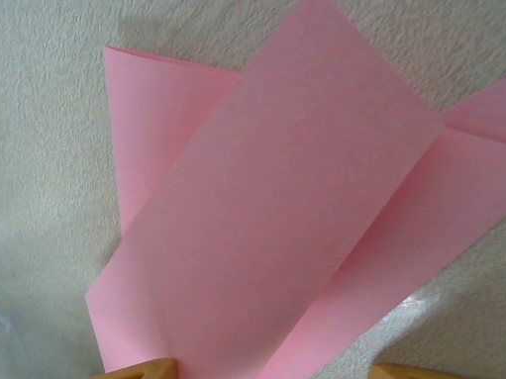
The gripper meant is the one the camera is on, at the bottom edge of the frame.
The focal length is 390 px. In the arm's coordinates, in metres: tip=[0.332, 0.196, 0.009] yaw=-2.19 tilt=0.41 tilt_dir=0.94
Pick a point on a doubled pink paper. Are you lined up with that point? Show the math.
Doubled pink paper: pixel (475, 173)
Where the gripper would land: (281, 372)
Offset right in the image ≈ 0.032 m
Offset up in the image ≈ 0.053 m
Image right, in the arm's axes = (cos(yaw), sin(yaw)) = (cos(-2.19), sin(-2.19)) = (-0.580, -0.814)
Image up, in the arm's axes = (-sin(yaw), cos(yaw)) = (0.814, -0.580)
Move = offset right · image right + offset up · image up = 0.032 · (-0.580, -0.814) + 0.053 · (0.814, -0.580) = (0.025, -0.057) m
Goal = tip + move = (0.332, 0.196) + (0.025, -0.057) = (0.357, 0.139) m
Length of the move = √(0.025² + (-0.057)²) = 0.062 m
Lined up (within 0.02 m)? 0.062 ≥ 0.02, so no
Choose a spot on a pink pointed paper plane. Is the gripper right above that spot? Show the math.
Pink pointed paper plane: pixel (295, 192)
Where the gripper would land: (281, 372)
Offset right in the image ≈ 0.004 m
Offset up in the image ≈ 0.047 m
Image right, in the arm's axes = (cos(yaw), sin(yaw)) = (cos(-2.19), sin(-2.19)) = (-0.580, -0.814)
Image up, in the arm's axes = (-sin(yaw), cos(yaw)) = (0.814, -0.580)
Move = offset right · image right + offset up · image up = 0.004 · (-0.580, -0.814) + 0.047 · (0.814, -0.580) = (0.036, -0.031) m
Goal = tip + move = (0.332, 0.196) + (0.036, -0.031) = (0.368, 0.165) m
Length of the move = √(0.036² + (-0.031)²) = 0.048 m
Lined up (within 0.02 m)? 0.048 ≥ 0.02, so no
